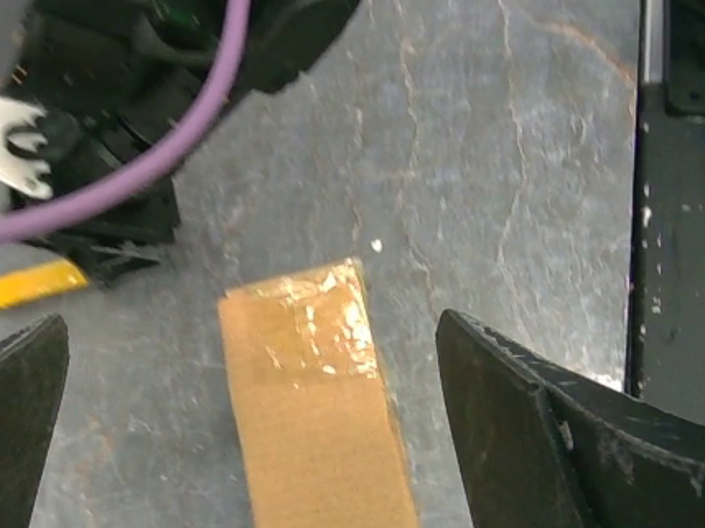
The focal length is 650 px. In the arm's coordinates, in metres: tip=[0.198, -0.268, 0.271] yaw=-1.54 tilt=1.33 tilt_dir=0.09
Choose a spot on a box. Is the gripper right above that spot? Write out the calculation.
Box: at (323, 453)
Where the gripper would land: (311, 395)
Error right in the image: about 0.002 m
Error up in the image: about -0.018 m
Image right, in the arm's axes = (cos(yaw), sin(yaw)) = (cos(-1.54), sin(-1.54)) = (0.031, -1.000)
Image up, in the arm's axes = (-sin(yaw), cos(yaw)) = (1.000, 0.031)
Move = error right * image right + error up * image up = 0.002 * (0.031, -1.000) + (-0.018) * (1.000, 0.031) = (-0.018, -0.003) m
Goal = tip + move = (0.198, -0.268) + (-0.018, -0.003) = (0.180, -0.271) m
Distance to move = sqrt((-0.018)^2 + (-0.003)^2) = 0.018 m
Lined up (within 0.02 m)? 0.018 < 0.02, so yes
